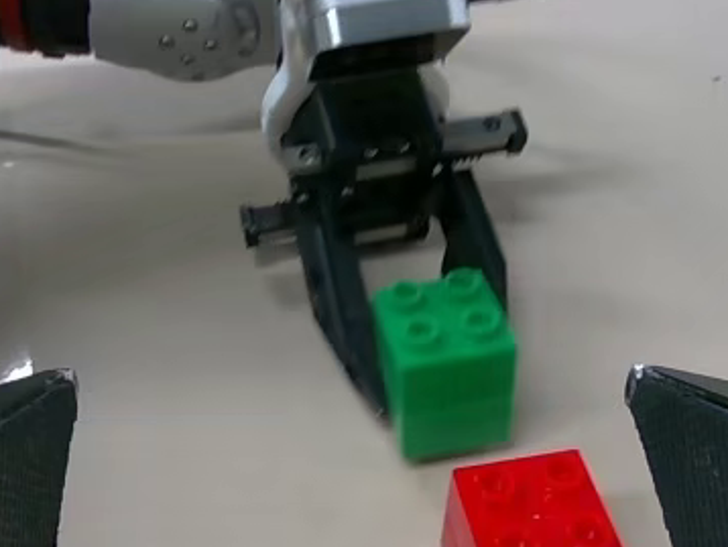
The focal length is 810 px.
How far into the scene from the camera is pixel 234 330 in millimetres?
262

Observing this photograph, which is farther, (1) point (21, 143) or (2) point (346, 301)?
(1) point (21, 143)

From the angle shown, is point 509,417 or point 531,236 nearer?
point 509,417

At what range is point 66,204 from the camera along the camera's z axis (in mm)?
310

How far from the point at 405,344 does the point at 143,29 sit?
0.159 meters

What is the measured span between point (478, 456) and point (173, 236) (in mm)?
138

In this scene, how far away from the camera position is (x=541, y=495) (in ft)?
0.587

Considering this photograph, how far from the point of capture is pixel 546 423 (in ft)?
0.776

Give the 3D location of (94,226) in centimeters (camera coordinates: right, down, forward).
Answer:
(-10.3, -1.8, 30.0)

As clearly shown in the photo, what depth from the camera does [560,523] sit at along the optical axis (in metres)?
0.174

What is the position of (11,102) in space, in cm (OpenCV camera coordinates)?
(-16.5, -8.0, 36.4)

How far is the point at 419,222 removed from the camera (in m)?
0.284

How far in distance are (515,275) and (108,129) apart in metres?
0.187

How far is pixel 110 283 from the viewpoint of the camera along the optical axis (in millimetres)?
279

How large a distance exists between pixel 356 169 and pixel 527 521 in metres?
0.118

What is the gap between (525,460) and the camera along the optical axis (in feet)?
0.606

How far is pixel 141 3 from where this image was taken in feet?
0.918

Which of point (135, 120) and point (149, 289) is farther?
point (135, 120)

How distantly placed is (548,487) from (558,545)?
14 mm

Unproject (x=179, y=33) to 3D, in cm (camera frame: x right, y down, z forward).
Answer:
(-6.7, -8.7, 28.9)

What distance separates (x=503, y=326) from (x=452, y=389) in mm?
21
